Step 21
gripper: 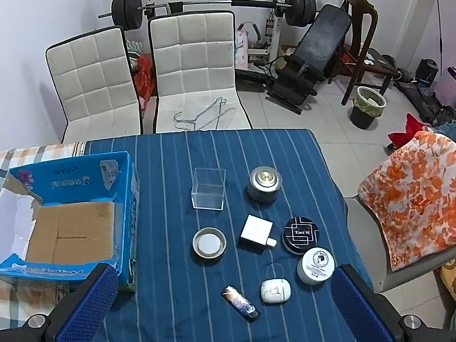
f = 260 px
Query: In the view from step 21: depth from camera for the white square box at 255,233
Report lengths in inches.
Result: 19.6
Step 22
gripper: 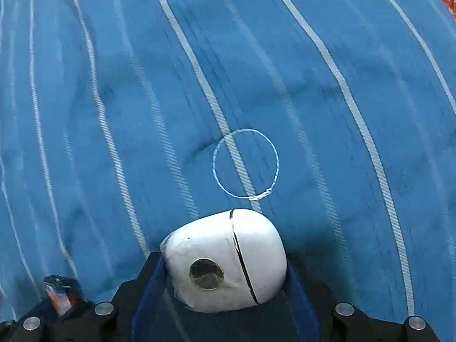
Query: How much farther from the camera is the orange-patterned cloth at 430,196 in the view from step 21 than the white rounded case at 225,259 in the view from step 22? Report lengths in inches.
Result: 19.9
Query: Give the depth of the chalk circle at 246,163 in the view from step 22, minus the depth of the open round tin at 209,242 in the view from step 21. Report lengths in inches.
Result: -14.0
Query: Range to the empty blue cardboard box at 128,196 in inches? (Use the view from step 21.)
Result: 17.4
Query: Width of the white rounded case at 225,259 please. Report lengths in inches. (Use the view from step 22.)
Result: 2.1
